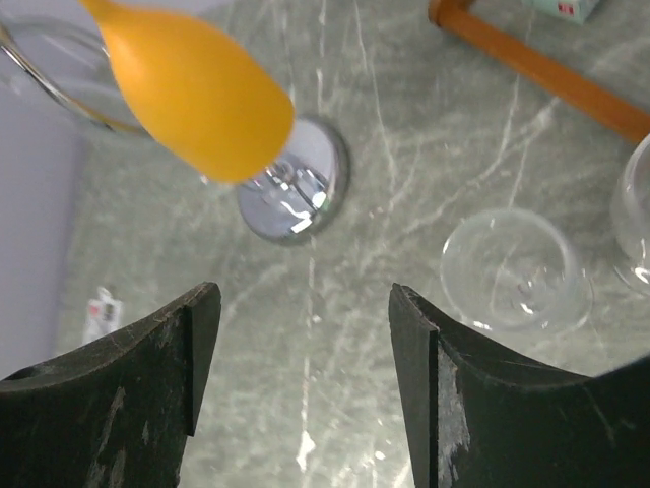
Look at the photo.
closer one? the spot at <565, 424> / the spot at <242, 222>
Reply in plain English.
Checking the spot at <565, 424> against the spot at <242, 222>, the one with less depth is the spot at <565, 424>.
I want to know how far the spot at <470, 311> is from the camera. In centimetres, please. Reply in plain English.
The depth at the spot at <470, 311> is 38.5 cm.
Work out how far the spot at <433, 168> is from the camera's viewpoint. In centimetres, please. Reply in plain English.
From the look of it, the spot at <433, 168> is 42.0 cm from the camera.
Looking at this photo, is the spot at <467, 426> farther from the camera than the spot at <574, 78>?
no
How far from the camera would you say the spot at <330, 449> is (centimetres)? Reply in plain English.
Looking through the camera, the spot at <330, 449> is about 42.7 cm away.
